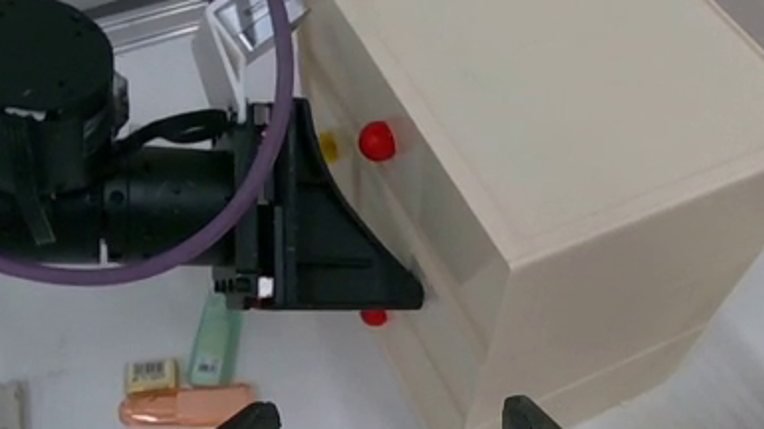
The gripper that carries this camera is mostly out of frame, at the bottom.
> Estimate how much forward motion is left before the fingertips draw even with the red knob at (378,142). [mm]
Approx. 215 mm
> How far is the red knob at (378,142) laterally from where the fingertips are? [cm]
1.3 cm left
